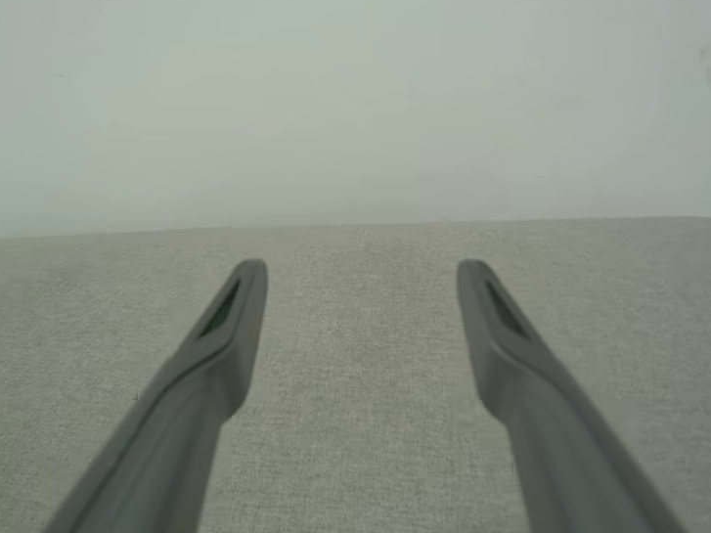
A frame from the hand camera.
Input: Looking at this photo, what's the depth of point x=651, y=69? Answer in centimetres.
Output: 52.6cm
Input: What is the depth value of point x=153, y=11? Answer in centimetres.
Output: 56.6cm
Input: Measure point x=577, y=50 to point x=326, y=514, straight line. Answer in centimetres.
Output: 53.9cm
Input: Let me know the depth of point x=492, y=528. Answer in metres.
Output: 0.221m
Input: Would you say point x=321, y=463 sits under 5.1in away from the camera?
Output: no
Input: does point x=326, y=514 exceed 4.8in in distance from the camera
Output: yes
